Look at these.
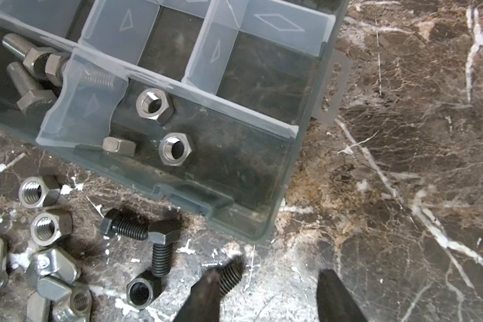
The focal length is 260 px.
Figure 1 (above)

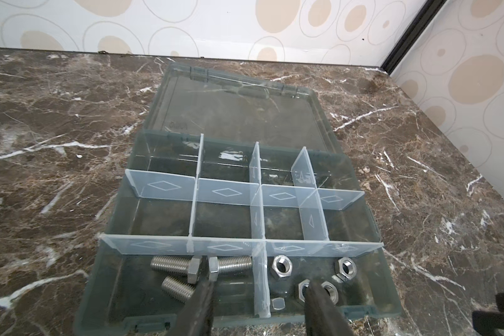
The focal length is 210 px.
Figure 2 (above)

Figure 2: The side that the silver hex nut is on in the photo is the right.
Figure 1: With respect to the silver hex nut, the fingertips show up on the right side of the frame.
